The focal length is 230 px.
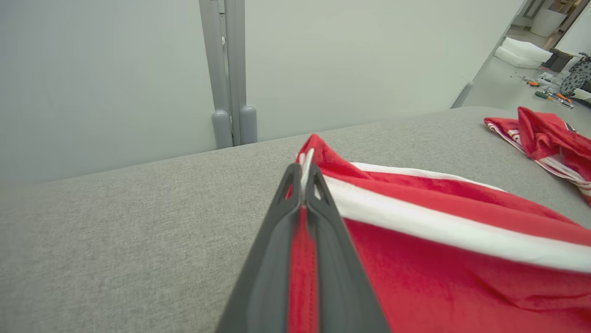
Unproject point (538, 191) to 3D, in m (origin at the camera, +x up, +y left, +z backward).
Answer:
(-0.043, -0.317, -0.278)

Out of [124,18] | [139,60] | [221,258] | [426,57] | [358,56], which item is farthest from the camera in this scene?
[426,57]

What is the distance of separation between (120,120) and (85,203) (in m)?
0.33

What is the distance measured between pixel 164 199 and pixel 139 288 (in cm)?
7.9

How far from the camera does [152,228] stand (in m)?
0.18

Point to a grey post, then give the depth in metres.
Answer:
(233, 74), 0.496 metres

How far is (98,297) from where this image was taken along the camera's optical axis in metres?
0.14

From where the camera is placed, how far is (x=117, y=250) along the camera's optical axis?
168mm

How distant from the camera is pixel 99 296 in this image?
0.474 feet

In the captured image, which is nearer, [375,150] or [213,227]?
[213,227]

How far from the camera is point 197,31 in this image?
1.345 feet

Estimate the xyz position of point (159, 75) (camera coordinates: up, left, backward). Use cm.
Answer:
(16.4, 26.6, -43.2)

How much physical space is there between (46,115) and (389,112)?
933 millimetres

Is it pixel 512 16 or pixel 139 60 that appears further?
pixel 512 16

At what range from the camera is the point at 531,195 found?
0.27 meters

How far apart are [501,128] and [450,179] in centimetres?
23.6

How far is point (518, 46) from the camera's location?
2.04m

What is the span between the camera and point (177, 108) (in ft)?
1.61

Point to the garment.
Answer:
[415,249]
